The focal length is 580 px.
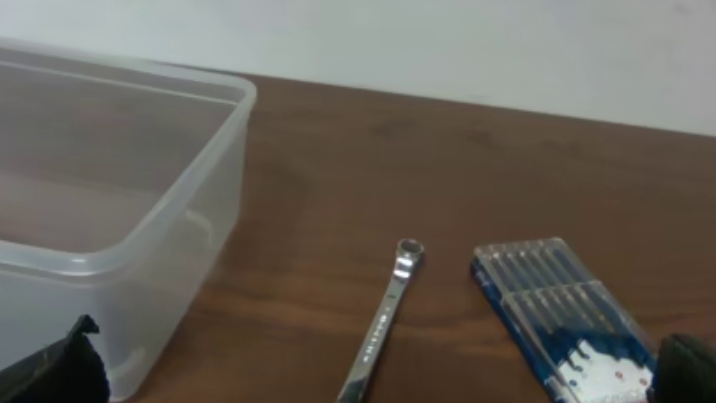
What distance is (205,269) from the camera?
352 millimetres

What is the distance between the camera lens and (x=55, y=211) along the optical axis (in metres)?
0.387

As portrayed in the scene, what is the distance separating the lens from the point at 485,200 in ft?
1.515

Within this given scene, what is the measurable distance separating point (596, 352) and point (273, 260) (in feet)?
0.663

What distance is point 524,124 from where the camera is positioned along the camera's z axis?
59.0 centimetres

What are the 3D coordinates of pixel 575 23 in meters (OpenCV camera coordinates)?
(0.217, -0.177, 0.556)

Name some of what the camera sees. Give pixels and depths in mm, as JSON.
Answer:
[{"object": "silver wrench", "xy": [370, 352], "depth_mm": 318}, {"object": "blue bit case", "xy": [561, 329], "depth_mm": 336}]

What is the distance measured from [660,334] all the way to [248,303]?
25.3 cm

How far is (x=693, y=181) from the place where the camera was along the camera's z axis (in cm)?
52.5

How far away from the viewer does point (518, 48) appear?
573 mm

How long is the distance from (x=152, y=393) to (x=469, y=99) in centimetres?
44.2

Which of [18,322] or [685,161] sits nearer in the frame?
[18,322]

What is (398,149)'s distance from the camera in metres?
0.518

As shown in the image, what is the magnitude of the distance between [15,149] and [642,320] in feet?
1.456

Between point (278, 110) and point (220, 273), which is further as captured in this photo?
point (278, 110)

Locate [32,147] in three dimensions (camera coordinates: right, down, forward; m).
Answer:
(-0.230, -0.038, 0.408)

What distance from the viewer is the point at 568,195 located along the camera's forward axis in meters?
0.480

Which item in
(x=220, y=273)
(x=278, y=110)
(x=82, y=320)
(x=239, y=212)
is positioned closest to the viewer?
(x=82, y=320)
